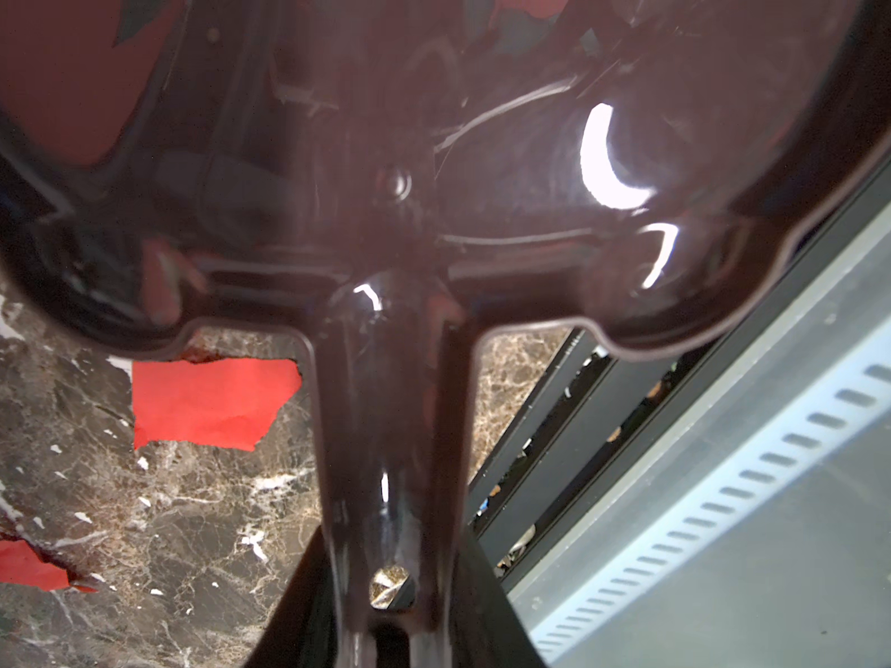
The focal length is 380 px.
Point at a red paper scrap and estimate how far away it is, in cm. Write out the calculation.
Location: (214, 402)
Edge pixels: (132, 405), (282, 405)
Apparent span = 282 - 132 = 150 px
Actual span ≈ 5.6 cm
Depth = focal length · actual span / apparent span = 380 · 5.6 / 150 = 14.2 cm
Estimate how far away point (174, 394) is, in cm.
13.9
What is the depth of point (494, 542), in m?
0.192
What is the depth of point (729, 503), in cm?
17.1
